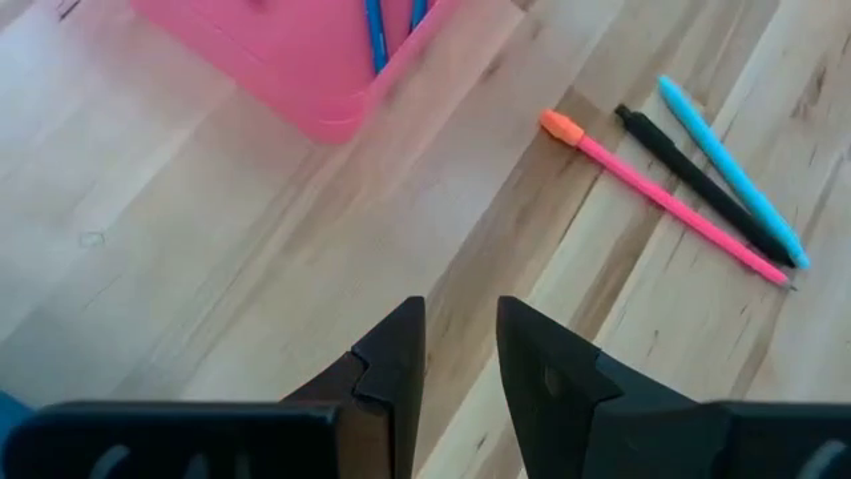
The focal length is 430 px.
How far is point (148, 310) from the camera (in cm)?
18.8
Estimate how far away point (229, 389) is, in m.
0.191
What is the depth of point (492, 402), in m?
0.215
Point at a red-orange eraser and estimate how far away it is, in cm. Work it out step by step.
Location: (556, 124)
Opposite edges: (541, 115), (580, 138)
Size in pixels = √((580 − 541)² + (138 − 115)²) = 45 px
Physical size ≈ 2.5 cm
Depth = focal length × physical size / size in pixels = 430 × 2.5 / 45 = 23.9 cm
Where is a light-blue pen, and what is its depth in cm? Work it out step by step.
Location: (754, 200)
Opposite edges: (659, 80), (807, 266)
Size in pixels = √((807 − 659)² + (266 − 80)²) = 238 px
Physical size ≈ 14.7 cm
Depth = focal length × physical size / size in pixels = 430 × 14.7 / 238 = 26.6 cm
